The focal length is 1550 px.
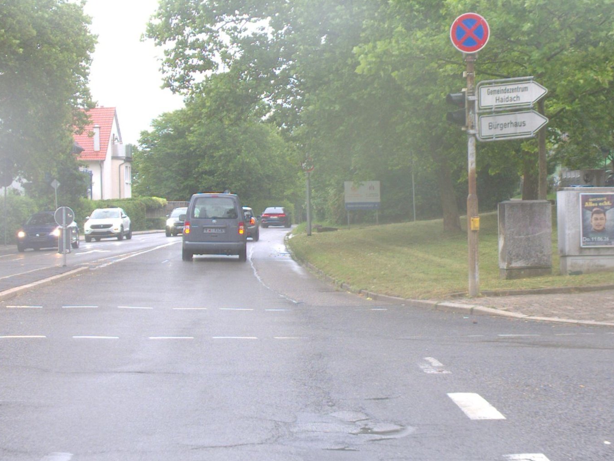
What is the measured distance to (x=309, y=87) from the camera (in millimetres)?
43641

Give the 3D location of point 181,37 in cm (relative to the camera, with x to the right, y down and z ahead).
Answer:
(-379, -578, 4682)

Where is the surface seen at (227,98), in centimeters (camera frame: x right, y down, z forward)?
(-226, -369, 4375)

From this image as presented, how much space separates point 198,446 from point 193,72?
38184 millimetres

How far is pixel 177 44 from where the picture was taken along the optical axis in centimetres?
4662

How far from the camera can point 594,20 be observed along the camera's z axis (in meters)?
29.4

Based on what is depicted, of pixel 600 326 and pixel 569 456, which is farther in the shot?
pixel 600 326

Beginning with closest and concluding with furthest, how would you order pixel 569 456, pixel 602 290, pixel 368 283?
1. pixel 569 456
2. pixel 602 290
3. pixel 368 283

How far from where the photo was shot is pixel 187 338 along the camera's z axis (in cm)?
1706

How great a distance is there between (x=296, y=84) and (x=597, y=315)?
78.2ft

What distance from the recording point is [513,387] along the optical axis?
12.9 m

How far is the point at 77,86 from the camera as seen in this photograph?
54.4m

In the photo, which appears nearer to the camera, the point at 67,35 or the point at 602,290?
the point at 602,290

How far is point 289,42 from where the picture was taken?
43743mm

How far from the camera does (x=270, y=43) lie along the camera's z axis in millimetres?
46829

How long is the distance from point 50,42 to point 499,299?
4342 cm

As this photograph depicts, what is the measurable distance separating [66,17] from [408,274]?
29671 millimetres

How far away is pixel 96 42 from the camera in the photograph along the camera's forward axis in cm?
5522

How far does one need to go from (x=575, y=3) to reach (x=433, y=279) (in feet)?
17.8

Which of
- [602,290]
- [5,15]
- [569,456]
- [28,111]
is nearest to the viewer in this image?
[569,456]

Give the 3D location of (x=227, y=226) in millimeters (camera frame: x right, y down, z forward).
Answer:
(-2107, -93, 40965)

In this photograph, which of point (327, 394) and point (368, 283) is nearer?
point (327, 394)

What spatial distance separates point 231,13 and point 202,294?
2004 centimetres
